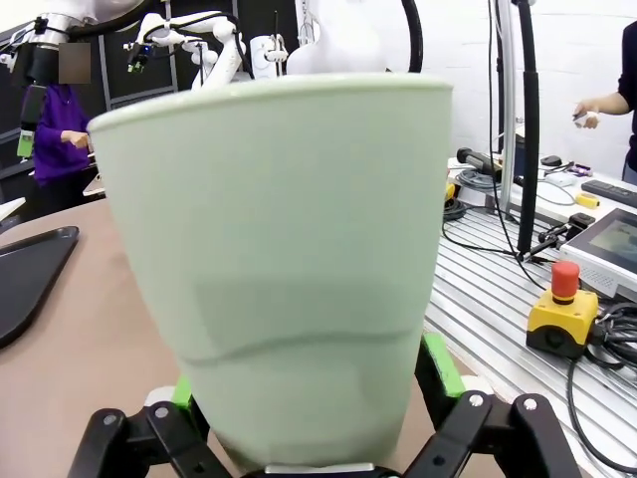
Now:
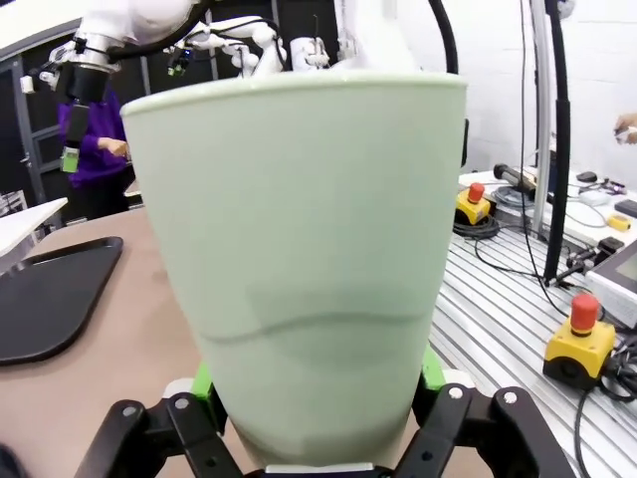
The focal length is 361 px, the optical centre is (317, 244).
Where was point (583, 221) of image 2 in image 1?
[552, 200]
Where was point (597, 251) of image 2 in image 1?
[569, 227]
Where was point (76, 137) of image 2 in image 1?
[31, 119]
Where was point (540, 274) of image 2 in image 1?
[514, 249]
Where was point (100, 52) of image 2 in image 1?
[60, 32]
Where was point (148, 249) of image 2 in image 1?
[105, 236]
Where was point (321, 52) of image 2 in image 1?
[281, 48]
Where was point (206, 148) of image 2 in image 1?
moved
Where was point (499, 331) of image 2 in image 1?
[475, 306]
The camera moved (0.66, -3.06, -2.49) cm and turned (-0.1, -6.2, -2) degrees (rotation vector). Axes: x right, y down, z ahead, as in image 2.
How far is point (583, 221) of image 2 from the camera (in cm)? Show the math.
Match in image 1: (552, 200)
Lens distortion: too large to triangulate
Depth: about 66.5 cm
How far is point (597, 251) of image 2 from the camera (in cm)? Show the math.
Match in image 1: (569, 227)
Lens distortion: too large to triangulate
Depth: about 56.7 cm
